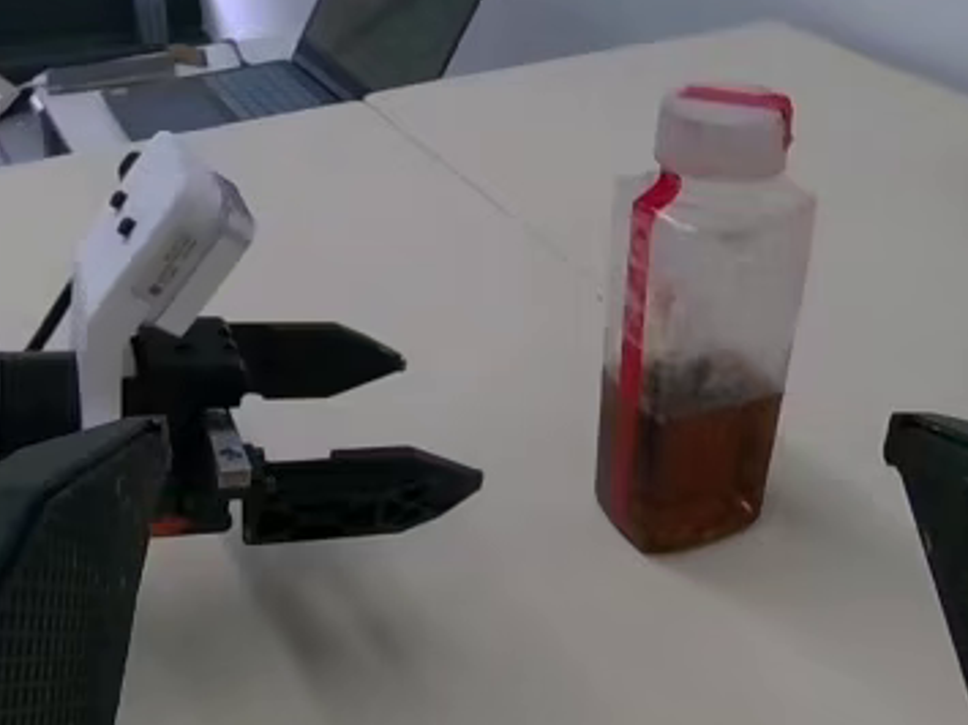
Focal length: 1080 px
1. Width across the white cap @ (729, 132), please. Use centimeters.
2.5 cm.
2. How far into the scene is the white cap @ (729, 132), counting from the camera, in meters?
0.296 m.
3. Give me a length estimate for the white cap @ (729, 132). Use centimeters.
3.7 cm.
